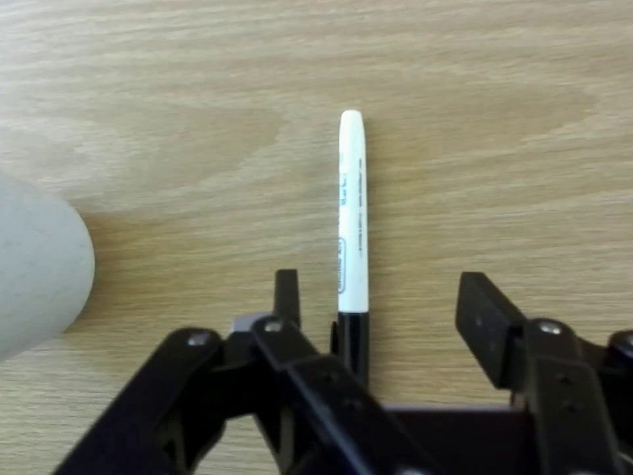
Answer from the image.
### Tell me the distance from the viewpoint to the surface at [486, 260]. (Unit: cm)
20

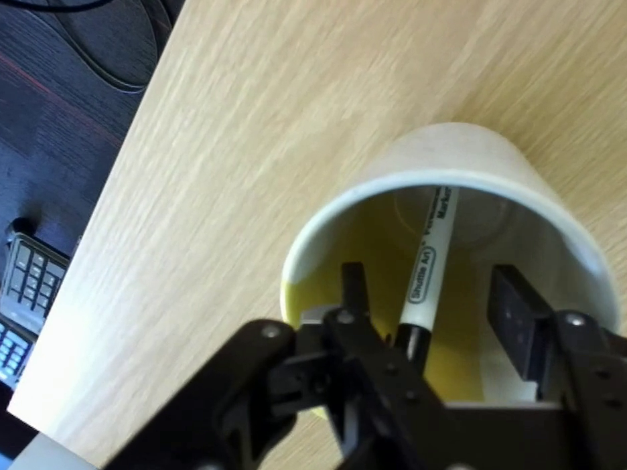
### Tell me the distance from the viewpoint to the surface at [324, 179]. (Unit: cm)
25

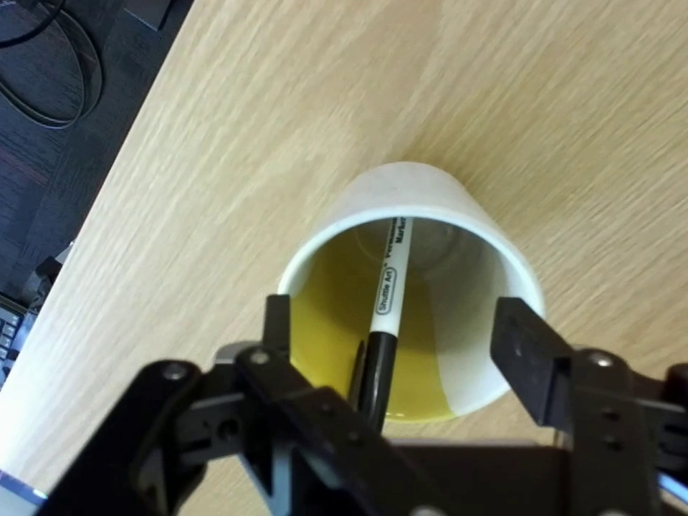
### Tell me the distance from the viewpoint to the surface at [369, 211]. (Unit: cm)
17

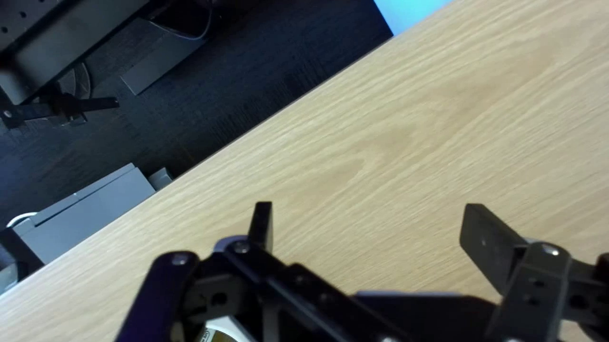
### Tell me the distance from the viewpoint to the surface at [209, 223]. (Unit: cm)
39

